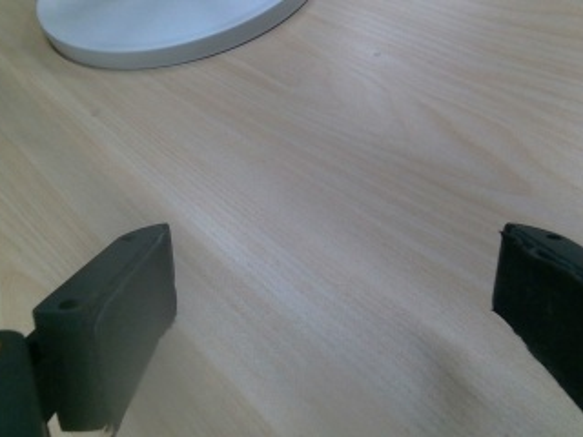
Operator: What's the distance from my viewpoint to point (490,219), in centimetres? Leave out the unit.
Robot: 15.4
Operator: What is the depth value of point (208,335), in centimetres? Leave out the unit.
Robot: 14.3
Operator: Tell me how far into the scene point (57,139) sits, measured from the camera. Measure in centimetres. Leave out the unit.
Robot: 21.6
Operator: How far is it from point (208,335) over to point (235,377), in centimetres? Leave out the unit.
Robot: 1.8
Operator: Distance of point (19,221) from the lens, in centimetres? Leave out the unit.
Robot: 18.7
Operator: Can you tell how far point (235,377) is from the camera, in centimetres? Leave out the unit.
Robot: 13.4
